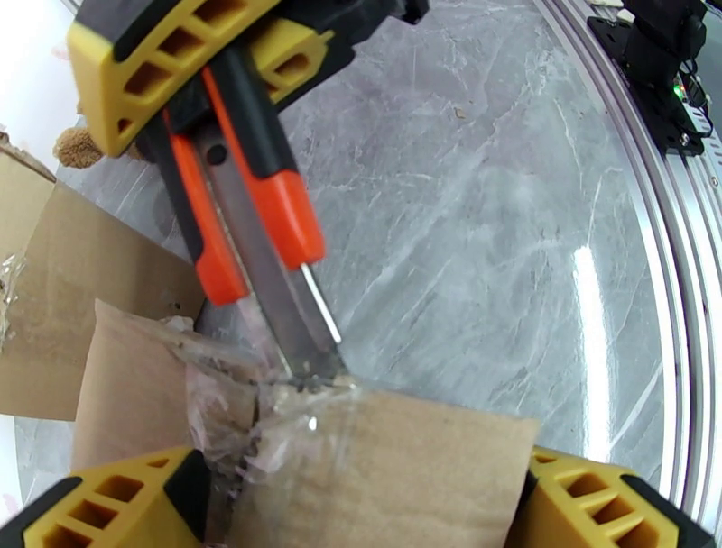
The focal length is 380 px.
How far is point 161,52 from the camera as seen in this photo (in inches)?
2.41

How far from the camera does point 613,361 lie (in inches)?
7.90

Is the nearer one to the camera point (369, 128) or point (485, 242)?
point (485, 242)

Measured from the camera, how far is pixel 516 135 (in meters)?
0.26

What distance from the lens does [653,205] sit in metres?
0.22

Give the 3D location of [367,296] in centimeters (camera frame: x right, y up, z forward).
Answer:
(1.0, -0.9, 25.3)

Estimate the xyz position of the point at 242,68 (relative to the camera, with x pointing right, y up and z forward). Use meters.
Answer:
(-0.026, 0.050, 0.075)

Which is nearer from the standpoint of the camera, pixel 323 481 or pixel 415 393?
pixel 323 481

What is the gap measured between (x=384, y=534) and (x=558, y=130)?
0.30 metres

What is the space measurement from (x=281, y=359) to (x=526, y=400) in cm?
18.8

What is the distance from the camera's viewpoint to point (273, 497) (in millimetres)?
72

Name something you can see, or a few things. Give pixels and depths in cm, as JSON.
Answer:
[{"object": "utility knife", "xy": [256, 215], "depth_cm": 8.0}, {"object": "sealed cardboard box", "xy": [396, 469], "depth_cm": 7.0}]

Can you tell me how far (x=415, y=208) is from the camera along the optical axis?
0.864ft

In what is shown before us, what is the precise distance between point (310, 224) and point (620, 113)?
0.34 metres

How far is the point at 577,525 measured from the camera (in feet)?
0.16

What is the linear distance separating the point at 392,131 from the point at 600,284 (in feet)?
0.65

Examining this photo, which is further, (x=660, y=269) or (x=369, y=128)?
(x=369, y=128)

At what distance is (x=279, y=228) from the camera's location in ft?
0.25
